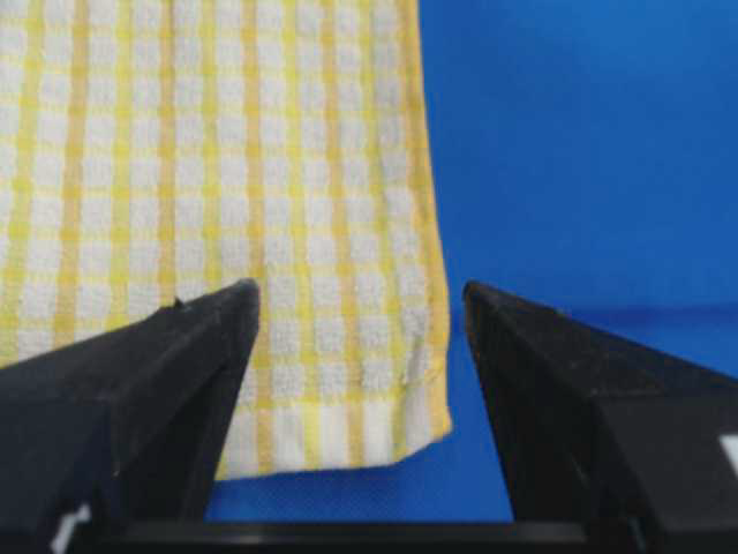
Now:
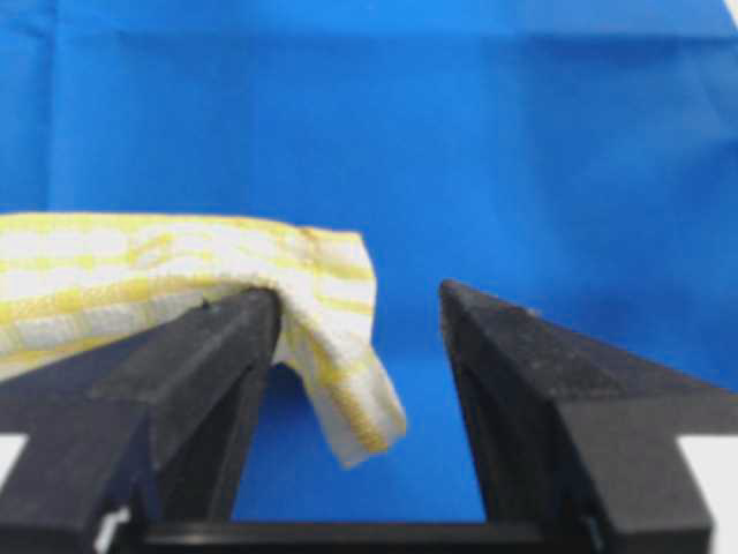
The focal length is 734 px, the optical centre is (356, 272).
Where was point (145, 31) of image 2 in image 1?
out of view
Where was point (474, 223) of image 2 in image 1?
out of view
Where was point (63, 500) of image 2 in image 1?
on the gripper
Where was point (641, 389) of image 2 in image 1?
on the gripper
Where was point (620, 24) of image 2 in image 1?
out of view
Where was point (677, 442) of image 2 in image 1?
on the gripper
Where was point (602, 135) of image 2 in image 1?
out of view
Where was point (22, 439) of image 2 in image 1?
out of view
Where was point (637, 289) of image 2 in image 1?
out of view
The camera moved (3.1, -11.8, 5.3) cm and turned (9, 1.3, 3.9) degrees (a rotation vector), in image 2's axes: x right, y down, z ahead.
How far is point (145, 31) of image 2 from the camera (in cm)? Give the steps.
Match in image 1: out of view, so can't triangulate
Depth ≈ 27.1 cm
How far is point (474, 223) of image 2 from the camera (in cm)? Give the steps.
Match in image 1: out of view, so can't triangulate
Depth ≈ 26.2 cm
